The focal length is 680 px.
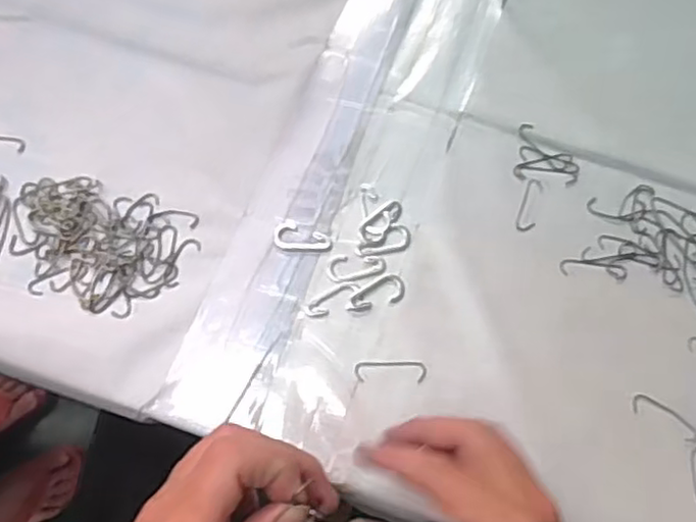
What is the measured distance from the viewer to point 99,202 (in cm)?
44.2

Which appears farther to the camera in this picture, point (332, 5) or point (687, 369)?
point (332, 5)

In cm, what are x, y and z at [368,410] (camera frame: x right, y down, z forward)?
(1.2, 8.8, 39.9)

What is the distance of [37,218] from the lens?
0.436 m

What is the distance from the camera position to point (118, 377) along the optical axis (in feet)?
1.326

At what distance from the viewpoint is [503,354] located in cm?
41.1

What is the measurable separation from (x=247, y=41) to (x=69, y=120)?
13.7 cm

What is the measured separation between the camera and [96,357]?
408 millimetres

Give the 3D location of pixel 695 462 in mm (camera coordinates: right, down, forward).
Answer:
(202, 117, 394)

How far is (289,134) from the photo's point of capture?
46.4cm

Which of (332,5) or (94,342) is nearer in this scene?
(94,342)

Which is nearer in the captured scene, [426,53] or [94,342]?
[94,342]

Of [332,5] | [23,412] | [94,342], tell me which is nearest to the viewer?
[94,342]

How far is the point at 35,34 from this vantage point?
0.490 metres

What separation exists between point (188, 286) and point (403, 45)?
233mm

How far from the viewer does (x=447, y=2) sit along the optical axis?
50.8 centimetres

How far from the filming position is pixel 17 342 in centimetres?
40.9

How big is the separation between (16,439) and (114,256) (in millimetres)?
911

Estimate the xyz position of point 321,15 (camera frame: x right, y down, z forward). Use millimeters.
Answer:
(-19, -181, 500)

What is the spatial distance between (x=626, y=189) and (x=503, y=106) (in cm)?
10.0

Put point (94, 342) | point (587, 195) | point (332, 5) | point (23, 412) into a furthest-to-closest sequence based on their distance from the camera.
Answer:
point (23, 412)
point (332, 5)
point (587, 195)
point (94, 342)

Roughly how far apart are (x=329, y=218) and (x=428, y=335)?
9.9 centimetres

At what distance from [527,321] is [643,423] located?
89 millimetres
